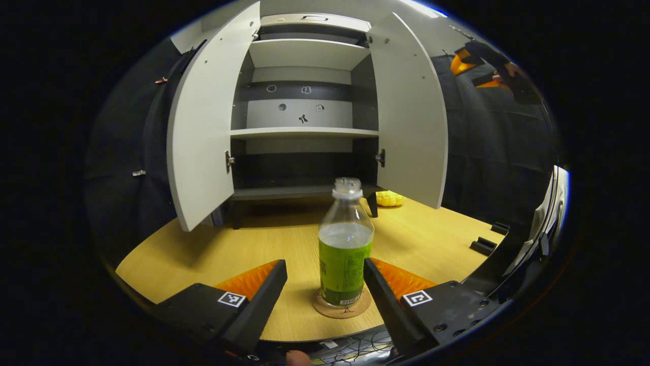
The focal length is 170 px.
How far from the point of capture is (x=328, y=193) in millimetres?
495

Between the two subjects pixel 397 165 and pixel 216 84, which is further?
pixel 397 165

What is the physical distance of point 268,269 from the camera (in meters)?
0.120

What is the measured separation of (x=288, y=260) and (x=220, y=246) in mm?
205

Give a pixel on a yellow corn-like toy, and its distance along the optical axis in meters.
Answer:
[390, 197], 0.638 meters

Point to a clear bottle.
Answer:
[346, 249]

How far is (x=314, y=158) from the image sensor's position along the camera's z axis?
2.331ft

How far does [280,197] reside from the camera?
0.456 metres

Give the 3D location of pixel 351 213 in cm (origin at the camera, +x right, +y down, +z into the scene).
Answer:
(3.0, 3.4, 17.2)

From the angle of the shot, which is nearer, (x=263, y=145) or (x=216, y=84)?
(x=216, y=84)

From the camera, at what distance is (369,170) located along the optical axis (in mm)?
576

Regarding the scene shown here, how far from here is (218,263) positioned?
286mm

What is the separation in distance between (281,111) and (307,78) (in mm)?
241

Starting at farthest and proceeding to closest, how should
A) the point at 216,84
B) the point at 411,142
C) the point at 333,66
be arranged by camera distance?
1. the point at 333,66
2. the point at 411,142
3. the point at 216,84

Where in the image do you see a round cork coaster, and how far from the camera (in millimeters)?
[341,307], 195 millimeters

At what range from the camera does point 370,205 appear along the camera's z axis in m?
0.567

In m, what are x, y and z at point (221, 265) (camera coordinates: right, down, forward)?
(-0.240, 0.213, 0.281)

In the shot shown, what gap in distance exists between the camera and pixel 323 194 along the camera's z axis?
19.34 inches

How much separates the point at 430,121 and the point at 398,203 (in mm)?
454

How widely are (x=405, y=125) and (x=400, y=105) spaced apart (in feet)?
0.237

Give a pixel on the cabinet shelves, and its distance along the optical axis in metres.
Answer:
[303,132], 0.460 metres
